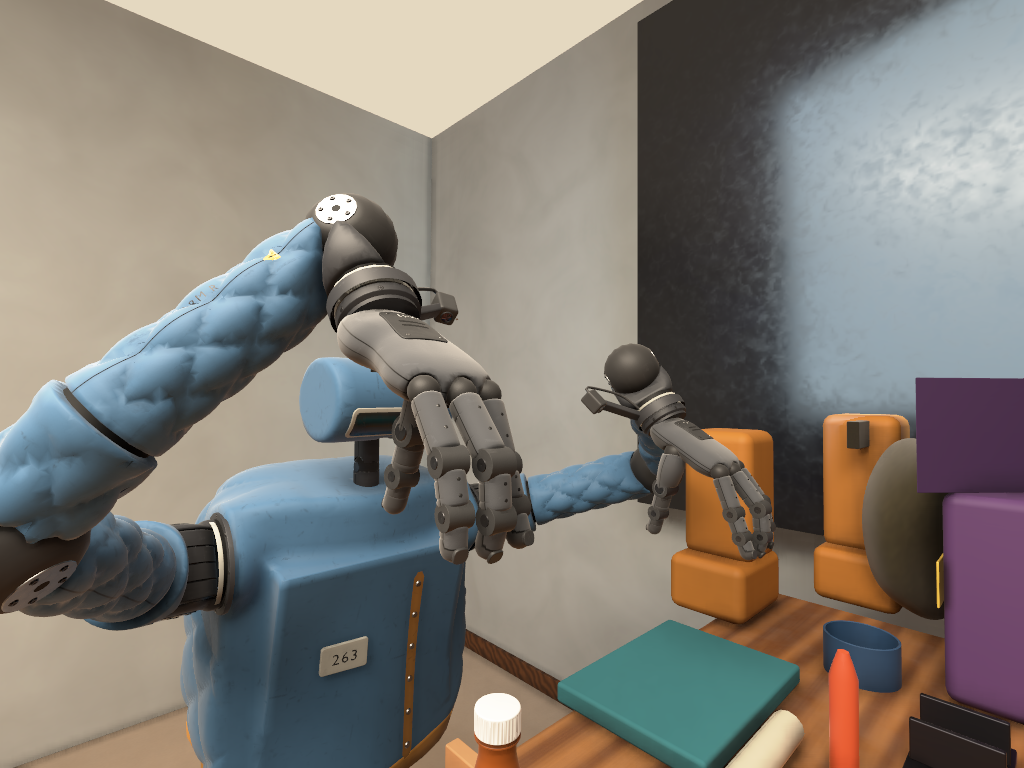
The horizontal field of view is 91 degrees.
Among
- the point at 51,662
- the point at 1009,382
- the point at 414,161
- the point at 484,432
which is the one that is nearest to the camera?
the point at 484,432

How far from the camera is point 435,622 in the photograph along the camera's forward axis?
80.2 centimetres

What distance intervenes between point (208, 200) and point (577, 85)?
159.5 cm

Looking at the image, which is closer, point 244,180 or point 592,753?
point 592,753

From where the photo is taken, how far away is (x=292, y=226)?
7.607ft

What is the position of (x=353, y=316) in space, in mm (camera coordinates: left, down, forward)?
(103, -44, 329)

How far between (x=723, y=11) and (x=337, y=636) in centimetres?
184.4

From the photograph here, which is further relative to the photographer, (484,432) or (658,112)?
(658,112)

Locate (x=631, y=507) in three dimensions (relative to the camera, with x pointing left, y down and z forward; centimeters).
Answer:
(-43.6, 45.0, 184.0)

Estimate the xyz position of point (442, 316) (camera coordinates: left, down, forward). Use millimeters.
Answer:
(61, -59, 440)

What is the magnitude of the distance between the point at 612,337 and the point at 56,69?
219.4 cm

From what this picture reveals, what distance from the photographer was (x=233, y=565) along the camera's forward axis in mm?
599

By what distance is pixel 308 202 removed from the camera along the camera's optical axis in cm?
237.0

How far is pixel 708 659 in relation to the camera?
0.708 m

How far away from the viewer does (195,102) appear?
206.2cm

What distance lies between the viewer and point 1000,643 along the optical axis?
61.6 cm

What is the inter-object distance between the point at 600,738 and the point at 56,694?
2.155m

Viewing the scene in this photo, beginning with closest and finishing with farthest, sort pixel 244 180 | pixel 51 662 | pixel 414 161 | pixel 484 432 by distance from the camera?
pixel 484 432
pixel 51 662
pixel 244 180
pixel 414 161

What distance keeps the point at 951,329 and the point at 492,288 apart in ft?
5.703

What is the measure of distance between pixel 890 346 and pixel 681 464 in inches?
35.75

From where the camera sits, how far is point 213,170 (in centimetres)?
210.2

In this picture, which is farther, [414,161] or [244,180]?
[414,161]

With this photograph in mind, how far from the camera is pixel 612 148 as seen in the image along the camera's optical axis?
6.356ft
